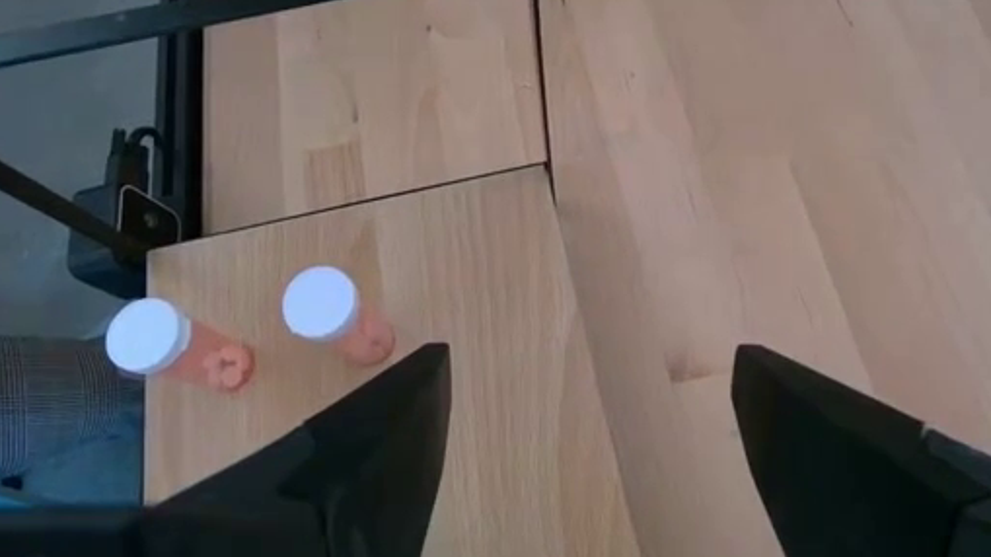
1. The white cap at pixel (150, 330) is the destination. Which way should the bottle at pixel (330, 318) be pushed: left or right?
left
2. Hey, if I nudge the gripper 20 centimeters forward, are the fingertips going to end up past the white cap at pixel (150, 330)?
yes
